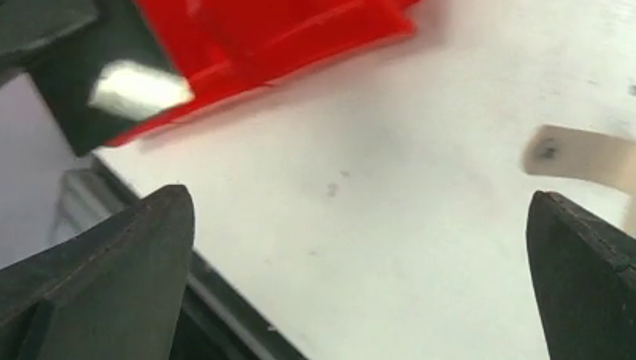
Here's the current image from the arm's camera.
Input: Report the depth value at the surface at (302, 140). Use centimeters. Round it. Write numbers in words.
Output: forty-five centimetres
Input: Compare the surface at (91, 86) with the surface at (264, 8): which one is closer to the camera?
Output: the surface at (91, 86)
Input: How far off is the surface at (552, 183) from whoever took this picture, in centimeters? Round it. Write numbers in words.
Output: thirty centimetres
Input: In this image, is the surface at (321, 277) over 30 centimetres away from the camera?
Output: yes
Input: I want to know how far the surface at (422, 47) is from the camera. Use centimeters. Round it. Write numbers in words.
Output: thirty-seven centimetres
Input: depth of the surface at (344, 302)
Use centimeters. Round it. Write numbers in words.
Output: forty-two centimetres
